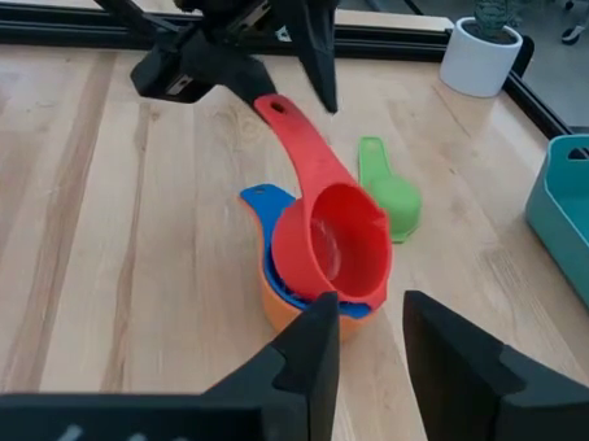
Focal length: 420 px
To close up the space between the gripper and the blue cup @ (258, 205), which way should the gripper move sideways?
1) right
2) left

2)

Which way across the photo must the blue cup @ (258, 205) be dragged so that it reaches the green cup @ (385, 191)? Choose right or left.
1) left
2) right

2)

Does a forward move of 40 centimetres take the gripper's fingertips past the green cup @ (385, 191)?
1) Yes
2) No

1)

